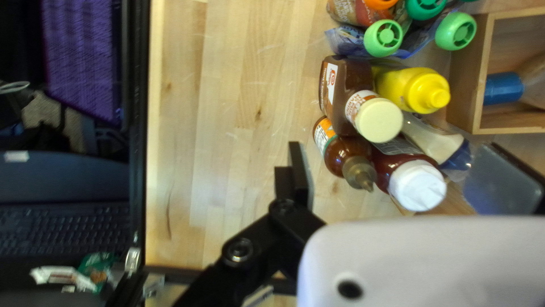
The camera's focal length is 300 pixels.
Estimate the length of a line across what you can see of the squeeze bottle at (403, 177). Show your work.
True span ≈ 6.1 cm
Endpoints: (390, 194), (422, 153)
Span in the image = √((422 − 390)² + (194 − 153)²) = 52 px
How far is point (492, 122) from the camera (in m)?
0.399
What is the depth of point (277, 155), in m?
0.465
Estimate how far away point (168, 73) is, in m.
0.421
